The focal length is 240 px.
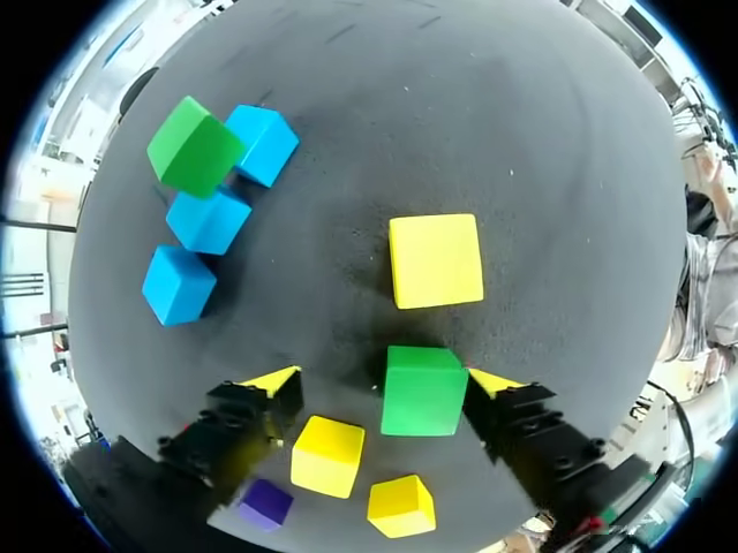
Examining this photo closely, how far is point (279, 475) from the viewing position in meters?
0.115

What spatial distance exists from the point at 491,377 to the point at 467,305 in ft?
0.117

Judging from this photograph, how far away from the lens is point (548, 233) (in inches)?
4.13

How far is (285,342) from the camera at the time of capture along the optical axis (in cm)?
11.2

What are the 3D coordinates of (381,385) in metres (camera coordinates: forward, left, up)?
(0.110, 0.000, -0.050)

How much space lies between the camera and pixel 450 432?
7.9cm

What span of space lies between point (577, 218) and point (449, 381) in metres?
0.118

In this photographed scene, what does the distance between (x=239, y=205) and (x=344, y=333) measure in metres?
0.081

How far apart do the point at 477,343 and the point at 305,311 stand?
0.276ft

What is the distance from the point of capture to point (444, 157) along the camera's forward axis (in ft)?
0.350

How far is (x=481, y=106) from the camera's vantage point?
105mm

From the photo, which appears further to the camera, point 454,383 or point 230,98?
point 230,98

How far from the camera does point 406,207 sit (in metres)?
0.108

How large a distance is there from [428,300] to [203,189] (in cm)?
9.8

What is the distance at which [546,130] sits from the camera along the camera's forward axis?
0.103 meters

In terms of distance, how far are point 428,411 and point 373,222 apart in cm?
8.3

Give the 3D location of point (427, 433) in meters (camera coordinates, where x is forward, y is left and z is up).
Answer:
(0.079, -0.018, -0.059)

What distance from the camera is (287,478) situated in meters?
0.114

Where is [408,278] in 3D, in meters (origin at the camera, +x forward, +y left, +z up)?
(0.078, -0.009, 0.001)

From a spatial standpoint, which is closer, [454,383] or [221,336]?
[454,383]

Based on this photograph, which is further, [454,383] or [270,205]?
[270,205]
